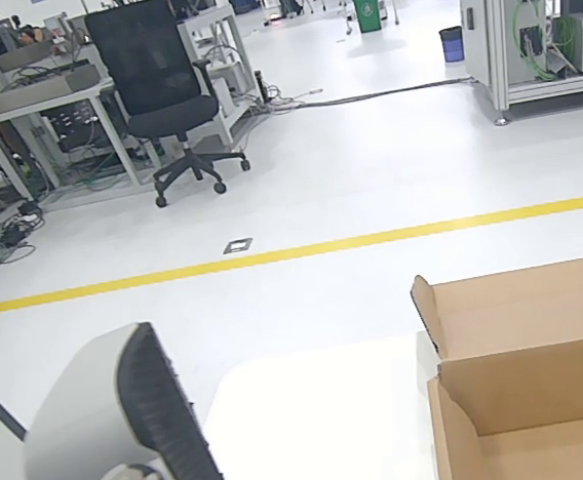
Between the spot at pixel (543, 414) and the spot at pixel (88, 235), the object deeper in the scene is the spot at pixel (88, 235).
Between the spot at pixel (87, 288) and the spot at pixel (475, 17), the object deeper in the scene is the spot at pixel (475, 17).
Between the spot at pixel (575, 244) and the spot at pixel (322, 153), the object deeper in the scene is the spot at pixel (322, 153).
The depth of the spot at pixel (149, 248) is 2.73 meters.
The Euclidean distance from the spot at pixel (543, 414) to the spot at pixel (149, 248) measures 2.58 meters.
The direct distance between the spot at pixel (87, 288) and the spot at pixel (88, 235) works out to 0.68 meters.
